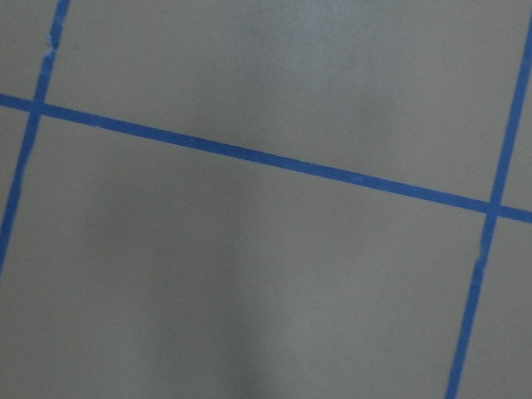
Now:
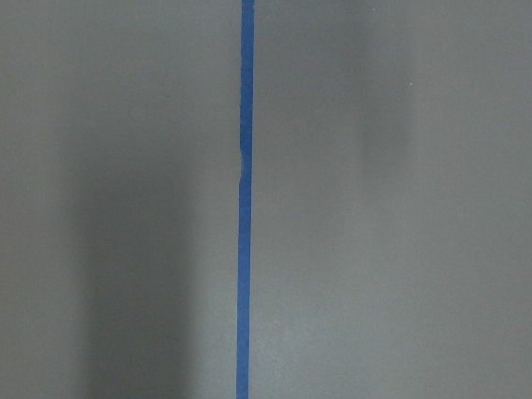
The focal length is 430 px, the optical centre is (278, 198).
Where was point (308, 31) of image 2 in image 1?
[525, 317]
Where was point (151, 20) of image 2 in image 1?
[388, 280]
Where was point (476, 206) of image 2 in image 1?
out of view
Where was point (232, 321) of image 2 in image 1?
out of view
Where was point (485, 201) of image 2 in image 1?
out of view
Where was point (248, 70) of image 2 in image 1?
[466, 341]
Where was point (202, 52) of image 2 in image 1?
[428, 317]
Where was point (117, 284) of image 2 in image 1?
out of view
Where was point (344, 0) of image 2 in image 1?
out of view
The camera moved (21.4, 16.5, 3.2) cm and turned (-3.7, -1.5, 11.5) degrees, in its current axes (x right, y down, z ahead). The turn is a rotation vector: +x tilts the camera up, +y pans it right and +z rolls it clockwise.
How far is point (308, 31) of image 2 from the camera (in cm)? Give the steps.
Same point in image 1: (525, 317)
Lens distortion: small
With the camera's turn undone = (525, 317) rotated by (3.7, 1.5, -11.5) degrees = (553, 237)
Shift in x = 553 - 308 = 245 px
Pixels from centre = 553 - 278 = 275 px
Depth = (focal length × move right - pixels from centre × move ahead) / shift = (430 × 21.4 - 275 × 3.2) / 245 = (9202 - 880) / 245 = 8322 / 245 = 34.0 cm
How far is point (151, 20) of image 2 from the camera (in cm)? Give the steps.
Same point in image 1: (388, 280)
Lens distortion: small
With the camera's turn undone = (388, 280) rotated by (3.7, 1.5, -11.5) degrees = (410, 228)
Shift in x = 410 - 151 = 259 px
Pixels from centre = 410 - 278 = 132 px
Depth = (focal length × move right - pixels from centre × move ahead) / shift = (430 × 21.4 - 132 × 3.2) / 259 = (9202 - 422.4) / 259 = 8779.6 / 259 = 33.9 cm
